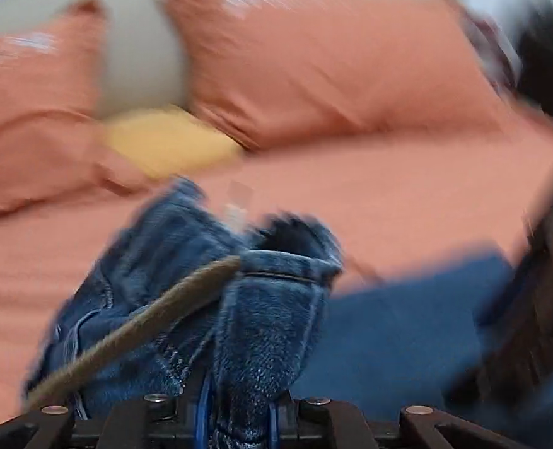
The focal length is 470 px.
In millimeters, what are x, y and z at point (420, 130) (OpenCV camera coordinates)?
(279, -184, 869)

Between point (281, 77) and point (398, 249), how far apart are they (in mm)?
422

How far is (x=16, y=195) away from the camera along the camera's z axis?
24.35 inches

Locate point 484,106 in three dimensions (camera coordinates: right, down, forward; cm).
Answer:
(44.0, -25.4, 90.7)

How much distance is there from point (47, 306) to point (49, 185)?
28.0 centimetres

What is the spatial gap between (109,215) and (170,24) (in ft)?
1.58

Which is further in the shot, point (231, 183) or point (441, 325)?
point (231, 183)

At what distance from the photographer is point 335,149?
793 millimetres

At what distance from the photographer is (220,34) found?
80.6cm

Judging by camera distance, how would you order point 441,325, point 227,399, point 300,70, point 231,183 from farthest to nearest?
point 300,70
point 231,183
point 441,325
point 227,399

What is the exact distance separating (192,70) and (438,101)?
48.6 cm

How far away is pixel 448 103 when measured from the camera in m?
0.87

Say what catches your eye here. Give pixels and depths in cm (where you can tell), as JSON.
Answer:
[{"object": "tan belt strap", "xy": [139, 331]}, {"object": "yellow cushion", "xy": [171, 142], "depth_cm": 72.9}, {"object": "pants", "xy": [265, 318]}]

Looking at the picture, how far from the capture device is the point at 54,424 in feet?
0.26

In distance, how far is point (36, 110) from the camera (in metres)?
0.63

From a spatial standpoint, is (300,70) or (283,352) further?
(300,70)

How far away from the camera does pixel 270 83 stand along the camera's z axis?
0.78m

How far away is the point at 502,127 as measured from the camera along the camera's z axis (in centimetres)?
92.2
